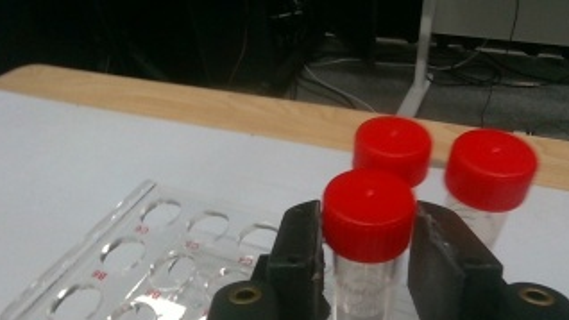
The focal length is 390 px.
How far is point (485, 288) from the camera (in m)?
0.068
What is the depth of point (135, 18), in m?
1.306
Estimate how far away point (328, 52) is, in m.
1.973
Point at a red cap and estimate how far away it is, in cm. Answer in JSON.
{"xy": [491, 168], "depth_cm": 9.0}
